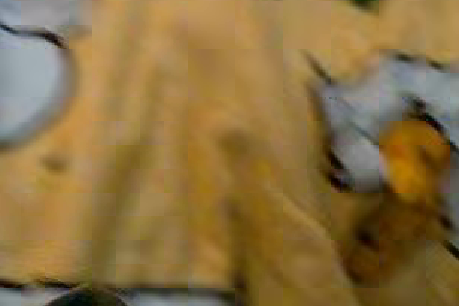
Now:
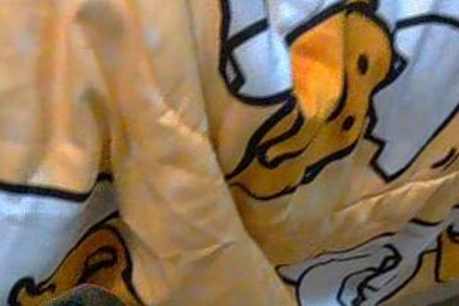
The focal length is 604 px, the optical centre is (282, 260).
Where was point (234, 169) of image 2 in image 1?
[345, 253]
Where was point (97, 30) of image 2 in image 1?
[228, 153]
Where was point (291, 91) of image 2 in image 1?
[384, 178]
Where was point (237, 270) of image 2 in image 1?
out of view
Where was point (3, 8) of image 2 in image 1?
[158, 149]
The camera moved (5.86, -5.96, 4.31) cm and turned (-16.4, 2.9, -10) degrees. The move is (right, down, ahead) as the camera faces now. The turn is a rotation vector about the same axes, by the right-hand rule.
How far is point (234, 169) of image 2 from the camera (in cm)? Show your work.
In image 1: (345, 253)
Lens distortion: small
Without the rotation = (345, 253) rotated by (16.4, -2.9, 10) degrees = (332, 85)
Shift in x = 332 - 234 = 98 px
Pixels from centre = 332 - 282 = 50 px
Depth = (focal length · move right - pixels from centre · move ahead) / shift = (604 · 5.86 - 50 · 4.31) / 98 = (3539.44 - 215.5) / 98 = 3323.94 / 98 = 33.9 cm
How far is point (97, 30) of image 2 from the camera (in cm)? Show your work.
In image 1: (228, 153)
Lens distortion: small
Without the rotation = (228, 153) rotated by (16.4, -2.9, 10) degrees = (228, -53)
Shift in x = 228 - 97 = 131 px
Pixels from centre = 228 - 282 = -54 px
Depth = (focal length · move right - pixels from centre · move ahead) / shift = (604 · 5.86 - (-54) · 4.31) / 131 = (3539.44 - (-232.74)) / 131 = 3772.18 / 131 = 28.8 cm
